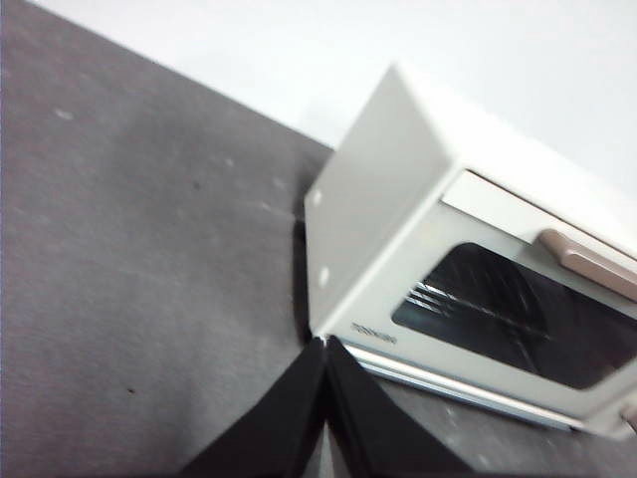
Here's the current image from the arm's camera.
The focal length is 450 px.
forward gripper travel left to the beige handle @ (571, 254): 14.7 cm
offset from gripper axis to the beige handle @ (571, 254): Right: 14.6 cm, down: 3.3 cm
